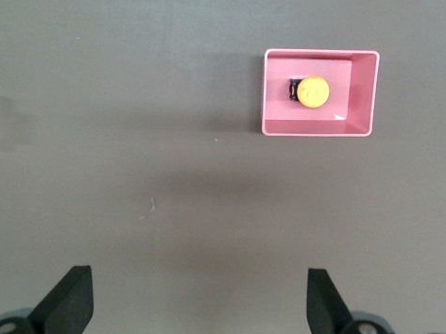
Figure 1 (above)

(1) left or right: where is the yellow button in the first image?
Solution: Right.
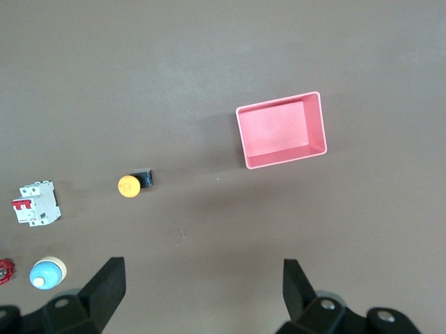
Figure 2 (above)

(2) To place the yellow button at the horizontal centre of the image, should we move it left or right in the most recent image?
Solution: Right.
